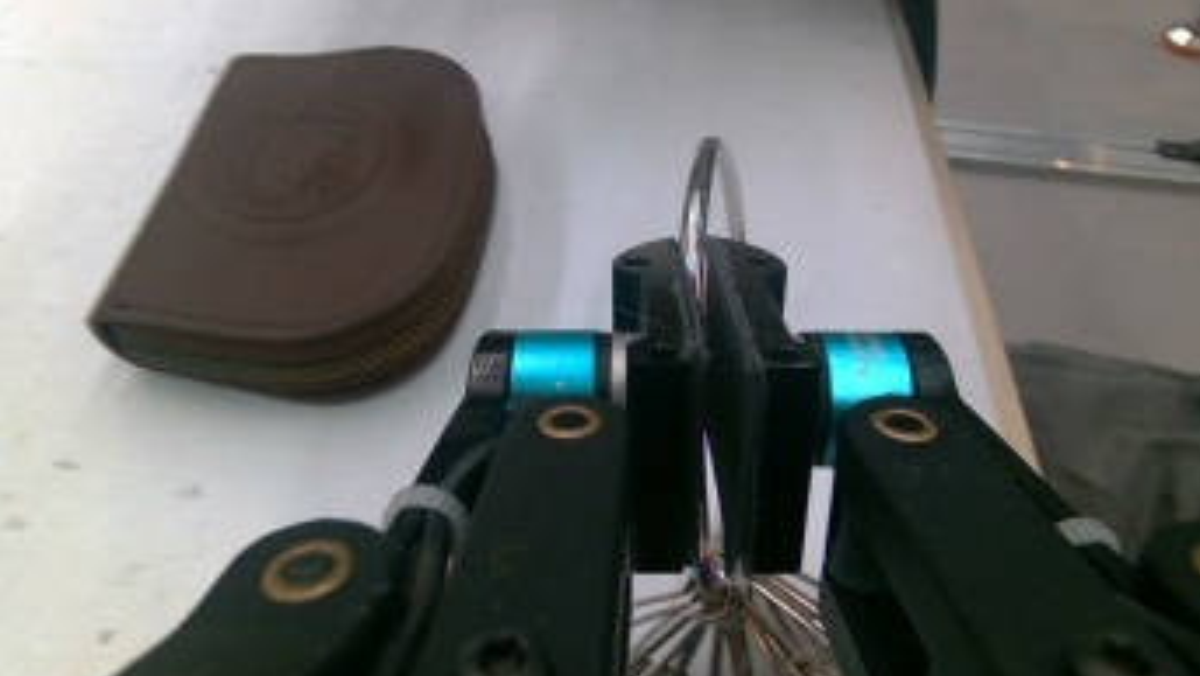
From this photo, how wide is the brown leather pouch?
A. 0.05 m
B. 0.09 m
C. 0.15 m
-> B.
From this vantage point, how far off is the brown leather pouch?
A. 0.17 m
B. 0.28 m
C. 0.74 m
D. 0.46 m
-> A.
